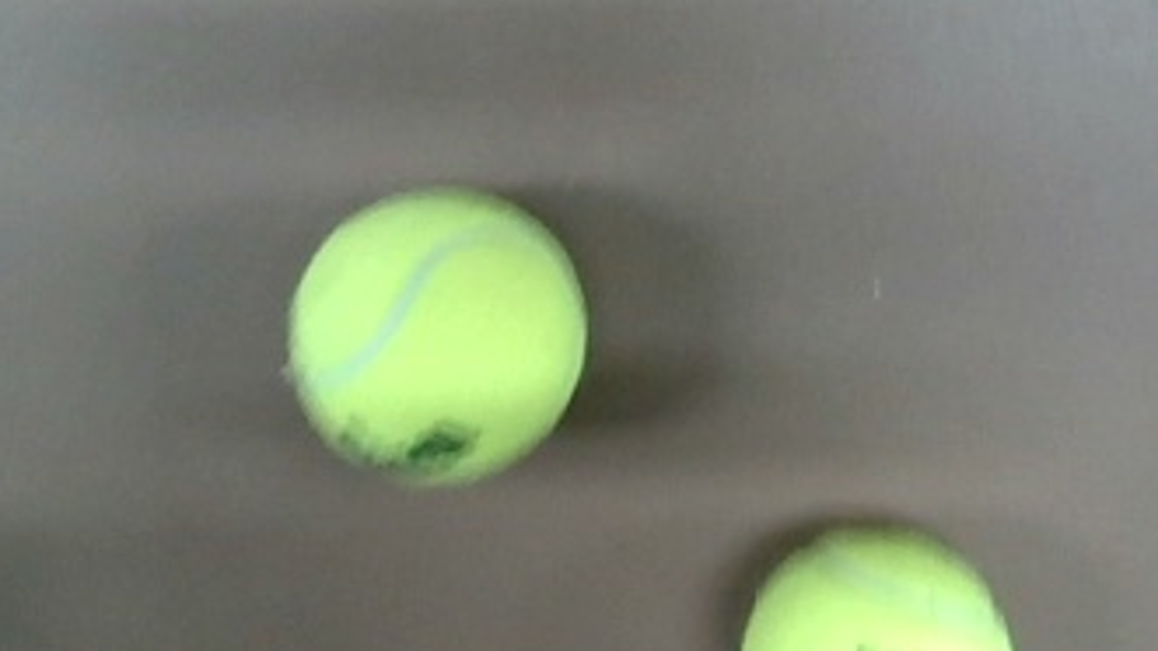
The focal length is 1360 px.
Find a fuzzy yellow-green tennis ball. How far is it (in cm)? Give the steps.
Position in the image: (439, 334)
Opposite edges: (292, 337), (585, 337)
Apparent size = 585 - 292 = 293 px
Physical size ≈ 6.6 cm
Distance = focal length * physical size / apparent size = 1360 * 6.6 / 293 = 30.6 cm
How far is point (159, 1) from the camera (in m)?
0.338
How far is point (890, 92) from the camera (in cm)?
33.5
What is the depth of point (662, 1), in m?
0.332
